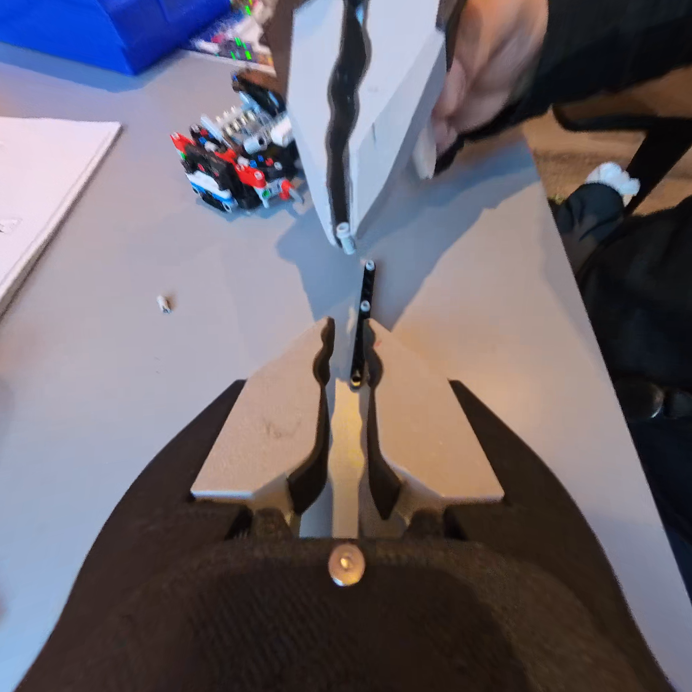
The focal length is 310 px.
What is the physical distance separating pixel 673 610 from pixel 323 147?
239 mm

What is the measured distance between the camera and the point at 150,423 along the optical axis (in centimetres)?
16.5

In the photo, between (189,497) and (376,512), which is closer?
(189,497)

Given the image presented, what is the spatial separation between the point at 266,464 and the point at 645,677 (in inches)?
2.69

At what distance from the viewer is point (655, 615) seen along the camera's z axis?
0.422 ft

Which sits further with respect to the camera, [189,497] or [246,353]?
[246,353]

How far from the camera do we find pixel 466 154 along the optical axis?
26.9cm

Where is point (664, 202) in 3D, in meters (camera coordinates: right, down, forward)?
(1.291, -0.579, 1.237)

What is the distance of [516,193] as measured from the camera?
0.248 metres

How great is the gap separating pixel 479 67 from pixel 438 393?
14.1cm

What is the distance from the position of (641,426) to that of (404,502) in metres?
0.231

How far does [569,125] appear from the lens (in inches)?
13.37

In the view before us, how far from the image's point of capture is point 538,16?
0.531ft

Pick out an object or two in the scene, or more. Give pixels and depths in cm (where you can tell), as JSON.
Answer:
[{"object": "thin black beam", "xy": [362, 325]}, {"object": "loose grey pin", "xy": [165, 303], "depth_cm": 19.5}, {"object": "grey table", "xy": [142, 380], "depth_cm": 17.6}, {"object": "blue bin", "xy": [103, 20], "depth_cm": 27.4}]

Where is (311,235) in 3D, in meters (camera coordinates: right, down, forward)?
(-0.026, -0.080, 0.226)

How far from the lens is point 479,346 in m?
0.187

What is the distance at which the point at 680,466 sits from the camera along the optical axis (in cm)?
19.2

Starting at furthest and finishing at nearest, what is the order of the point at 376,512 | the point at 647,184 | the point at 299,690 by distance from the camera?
the point at 647,184, the point at 376,512, the point at 299,690
